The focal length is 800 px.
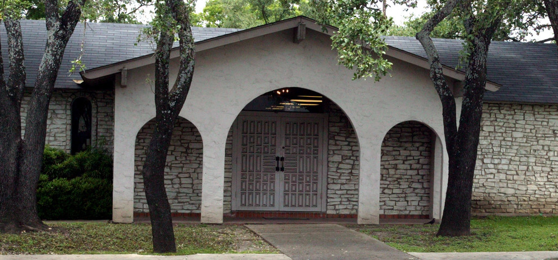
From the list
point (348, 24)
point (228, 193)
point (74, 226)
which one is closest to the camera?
point (348, 24)

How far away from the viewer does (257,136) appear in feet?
61.0

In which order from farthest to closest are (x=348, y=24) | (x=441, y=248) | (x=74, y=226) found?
1. (x=74, y=226)
2. (x=441, y=248)
3. (x=348, y=24)

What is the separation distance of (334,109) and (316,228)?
146 inches

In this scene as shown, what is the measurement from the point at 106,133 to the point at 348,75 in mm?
5671

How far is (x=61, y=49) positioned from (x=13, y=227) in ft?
10.2

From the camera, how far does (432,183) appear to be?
1848cm

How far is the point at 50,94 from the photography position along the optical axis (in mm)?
14392

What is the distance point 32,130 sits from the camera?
14.3 meters

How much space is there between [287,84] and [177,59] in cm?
226

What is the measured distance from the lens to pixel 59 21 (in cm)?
1406

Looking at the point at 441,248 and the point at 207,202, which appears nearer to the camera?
the point at 441,248

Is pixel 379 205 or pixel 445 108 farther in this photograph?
pixel 379 205

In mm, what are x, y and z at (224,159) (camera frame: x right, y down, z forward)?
(-1151, 637, 17664)

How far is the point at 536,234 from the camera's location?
1512 cm

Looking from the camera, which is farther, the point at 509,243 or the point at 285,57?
the point at 285,57

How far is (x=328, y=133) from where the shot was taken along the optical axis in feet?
61.3

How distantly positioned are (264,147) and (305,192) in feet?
4.62

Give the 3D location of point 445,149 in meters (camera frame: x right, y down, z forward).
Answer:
(3.49, 0.41, 16.62)

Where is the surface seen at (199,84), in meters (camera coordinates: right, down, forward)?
(-1.58, -0.92, 16.50)

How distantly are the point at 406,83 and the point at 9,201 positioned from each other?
809cm

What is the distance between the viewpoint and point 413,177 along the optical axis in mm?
18899

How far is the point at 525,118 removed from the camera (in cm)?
1911
